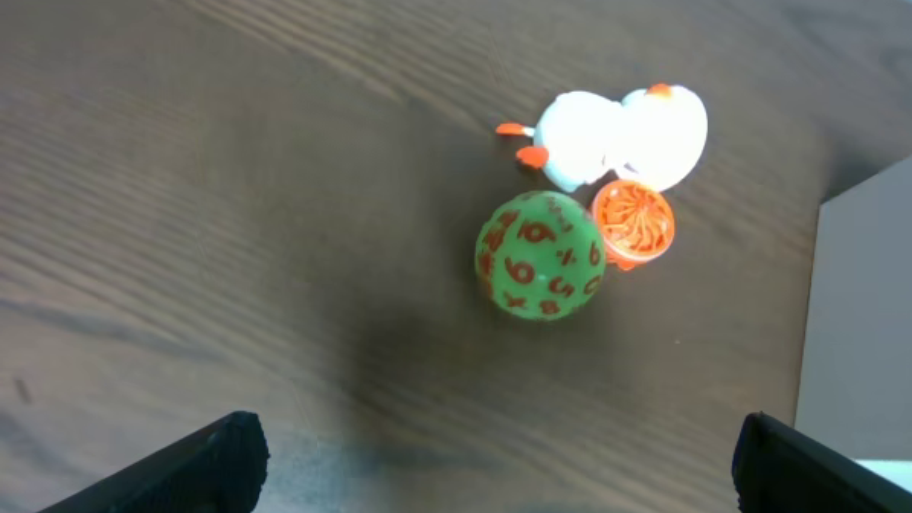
* **the green ball near (540, 257) depth:** 0.228 m
* **range to the white duck near (598, 135):** 0.276 m
* **the white duck near (598, 135) lateral offset:** Right by 0.060 m
* **lateral gap to the green ball near (540, 257):** Right by 0.023 m
